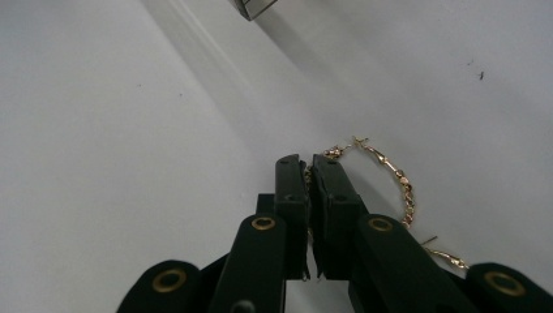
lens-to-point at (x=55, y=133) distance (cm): 13.4
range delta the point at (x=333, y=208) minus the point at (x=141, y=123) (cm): -6.0
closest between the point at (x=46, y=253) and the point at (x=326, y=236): point at (x=326, y=236)
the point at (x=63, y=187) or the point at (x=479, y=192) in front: point at (x=479, y=192)
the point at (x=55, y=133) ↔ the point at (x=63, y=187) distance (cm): 2.8
